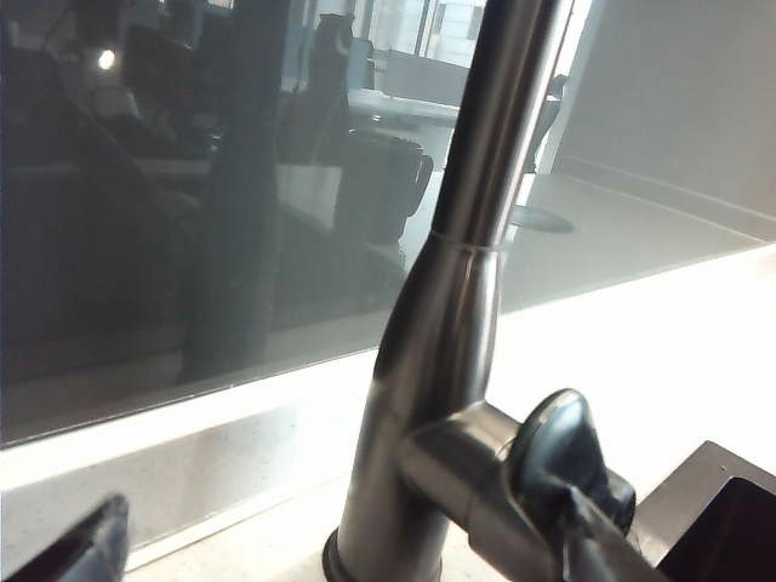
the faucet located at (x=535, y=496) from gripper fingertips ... 3.3 cm.
